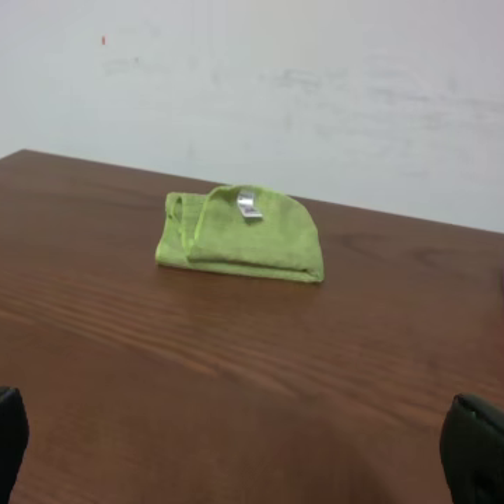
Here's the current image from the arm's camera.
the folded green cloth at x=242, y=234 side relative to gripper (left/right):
right
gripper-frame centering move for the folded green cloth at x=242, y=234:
right by 0.4 inches, down by 4.7 inches
